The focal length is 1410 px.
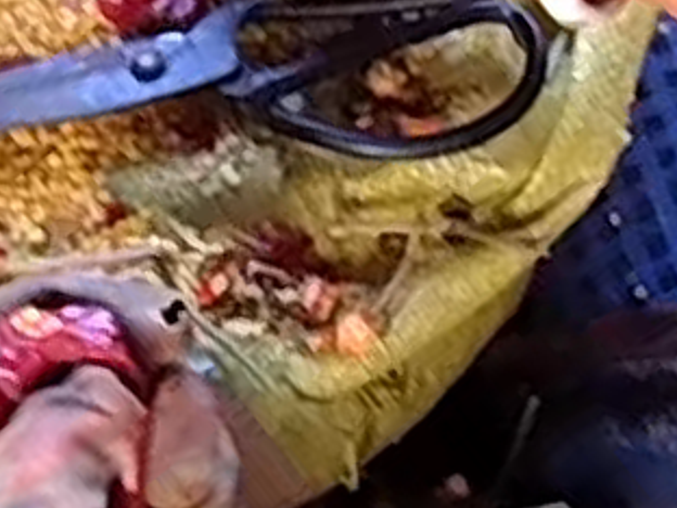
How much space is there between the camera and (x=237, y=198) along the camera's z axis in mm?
426

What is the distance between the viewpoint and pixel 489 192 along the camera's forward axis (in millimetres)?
440

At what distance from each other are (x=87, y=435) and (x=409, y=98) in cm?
18.4

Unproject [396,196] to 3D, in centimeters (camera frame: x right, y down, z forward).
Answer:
(1.8, -1.8, 43.3)

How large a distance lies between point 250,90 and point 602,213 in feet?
0.489

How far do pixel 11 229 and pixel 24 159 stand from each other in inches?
0.84

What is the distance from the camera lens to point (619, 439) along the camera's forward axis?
483 millimetres

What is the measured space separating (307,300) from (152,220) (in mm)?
52

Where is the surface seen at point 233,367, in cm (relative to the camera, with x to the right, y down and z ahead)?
(-3.0, 3.3, 41.3)

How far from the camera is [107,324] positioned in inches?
11.92

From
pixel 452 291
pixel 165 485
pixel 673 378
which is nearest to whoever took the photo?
pixel 165 485

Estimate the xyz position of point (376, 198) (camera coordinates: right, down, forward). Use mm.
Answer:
(12, -17, 432)

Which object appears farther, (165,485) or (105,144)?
(105,144)

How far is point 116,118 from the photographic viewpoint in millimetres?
432

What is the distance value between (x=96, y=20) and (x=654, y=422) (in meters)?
0.228

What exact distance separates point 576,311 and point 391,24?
0.125 metres

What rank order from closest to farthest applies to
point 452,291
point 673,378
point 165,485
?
point 165,485 < point 452,291 < point 673,378

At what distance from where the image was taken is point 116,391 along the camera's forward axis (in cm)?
29.4

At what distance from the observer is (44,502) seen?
0.282 metres

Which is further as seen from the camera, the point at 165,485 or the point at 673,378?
the point at 673,378

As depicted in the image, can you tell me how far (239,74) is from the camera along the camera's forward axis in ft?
1.402

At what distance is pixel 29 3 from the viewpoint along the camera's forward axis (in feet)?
1.466
